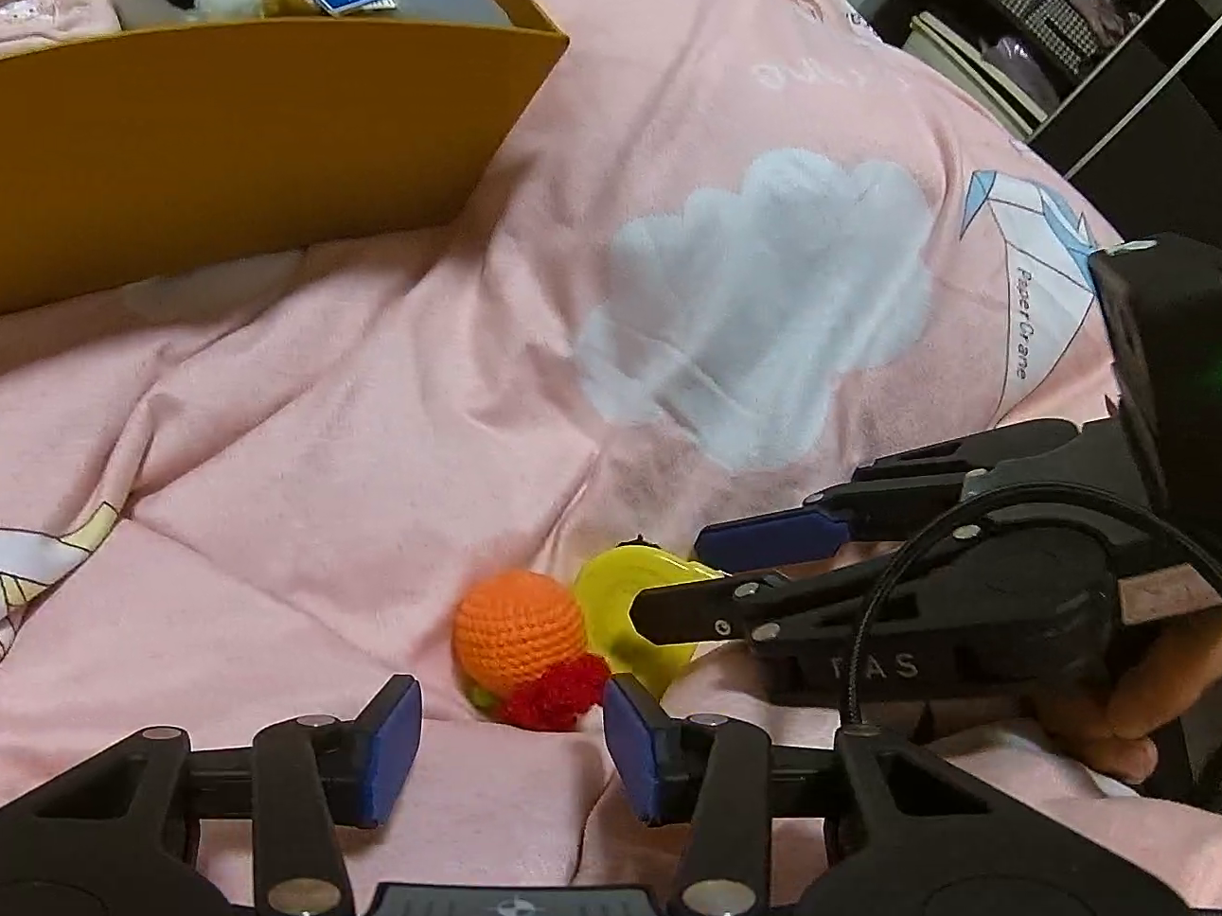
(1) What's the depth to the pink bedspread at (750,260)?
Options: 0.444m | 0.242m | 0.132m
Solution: 0.242m
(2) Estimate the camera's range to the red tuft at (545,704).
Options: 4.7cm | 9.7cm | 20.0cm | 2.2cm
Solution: 20.0cm
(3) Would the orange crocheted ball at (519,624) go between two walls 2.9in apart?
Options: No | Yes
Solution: Yes
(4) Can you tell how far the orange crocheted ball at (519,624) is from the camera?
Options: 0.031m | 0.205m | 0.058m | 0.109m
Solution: 0.205m
